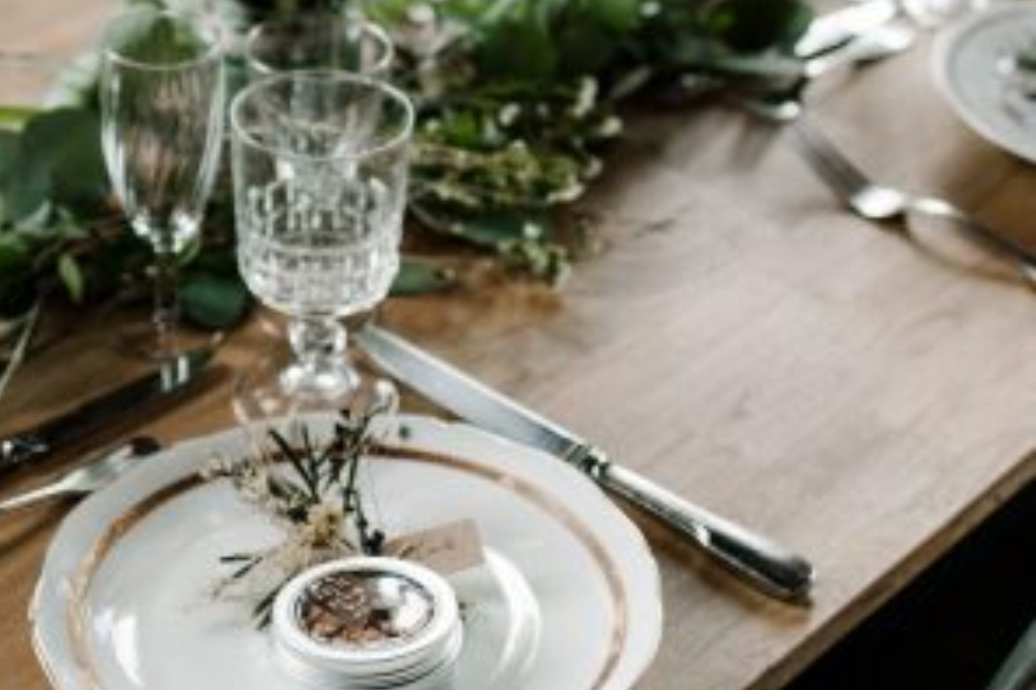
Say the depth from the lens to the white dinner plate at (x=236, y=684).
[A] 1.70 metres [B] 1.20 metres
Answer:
[B]
